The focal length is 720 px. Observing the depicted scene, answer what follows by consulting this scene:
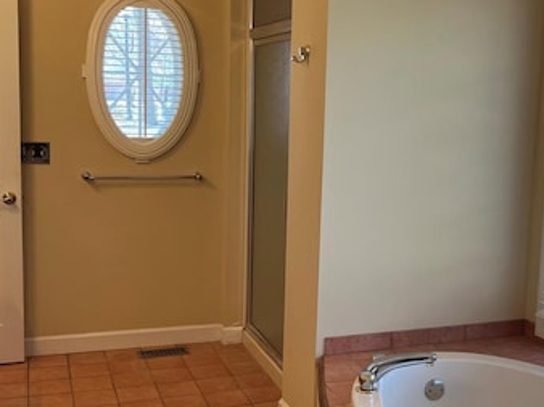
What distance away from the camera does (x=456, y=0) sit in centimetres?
278

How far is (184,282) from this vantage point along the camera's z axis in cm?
427

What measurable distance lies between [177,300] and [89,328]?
508mm

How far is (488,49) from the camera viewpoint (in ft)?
9.36

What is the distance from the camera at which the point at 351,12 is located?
2.63 metres

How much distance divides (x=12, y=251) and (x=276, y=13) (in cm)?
182

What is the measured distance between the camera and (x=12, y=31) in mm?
3693

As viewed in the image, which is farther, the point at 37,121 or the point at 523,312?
the point at 37,121

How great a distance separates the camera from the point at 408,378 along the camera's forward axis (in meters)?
2.61

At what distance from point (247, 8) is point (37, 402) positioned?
229 centimetres

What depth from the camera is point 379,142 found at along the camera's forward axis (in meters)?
2.74

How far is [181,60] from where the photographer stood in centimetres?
404

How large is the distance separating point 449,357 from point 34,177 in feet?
7.87

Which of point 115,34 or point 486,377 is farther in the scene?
point 115,34

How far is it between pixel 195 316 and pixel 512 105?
7.47ft

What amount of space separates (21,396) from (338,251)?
1.78m

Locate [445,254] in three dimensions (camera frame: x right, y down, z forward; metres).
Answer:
(0.71, 0.21, 2.92)

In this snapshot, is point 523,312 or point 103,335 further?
point 103,335

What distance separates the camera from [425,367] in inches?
104

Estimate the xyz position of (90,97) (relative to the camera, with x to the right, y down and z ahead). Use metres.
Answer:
(-0.95, -0.56, 3.93)

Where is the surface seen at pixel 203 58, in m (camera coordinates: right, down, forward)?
(-0.38, -0.81, 4.08)
